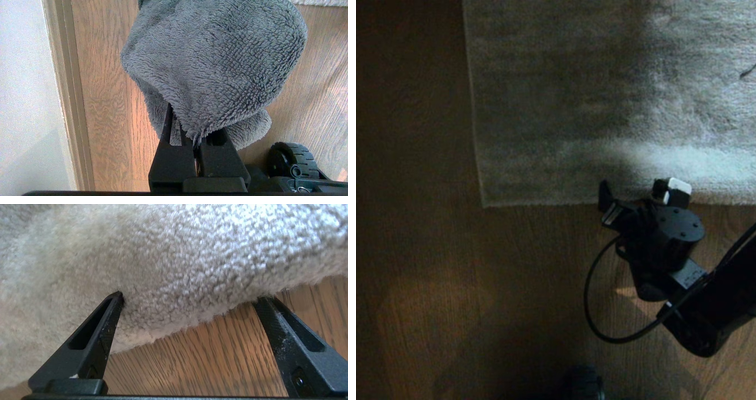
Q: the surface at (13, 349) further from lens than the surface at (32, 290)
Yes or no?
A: Yes.
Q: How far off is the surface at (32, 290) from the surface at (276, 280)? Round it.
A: ~18 centimetres.
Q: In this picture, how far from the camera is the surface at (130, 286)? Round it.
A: ~12 centimetres.
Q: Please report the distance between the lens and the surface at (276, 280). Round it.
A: ~9 centimetres.
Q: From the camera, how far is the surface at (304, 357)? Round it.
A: ~7 centimetres.
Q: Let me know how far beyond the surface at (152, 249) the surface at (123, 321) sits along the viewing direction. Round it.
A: ~2 centimetres.
